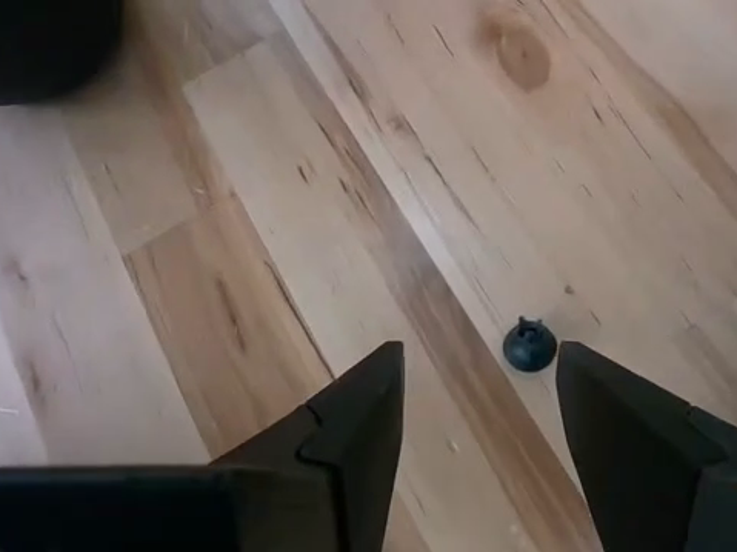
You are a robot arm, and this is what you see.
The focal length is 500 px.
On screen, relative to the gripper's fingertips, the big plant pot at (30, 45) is higher.
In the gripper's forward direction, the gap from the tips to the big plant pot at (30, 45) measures 7.2 centimetres.
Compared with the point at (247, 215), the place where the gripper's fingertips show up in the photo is lower.
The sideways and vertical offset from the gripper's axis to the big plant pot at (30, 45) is 13.9 centimetres left and 7.2 centimetres up.
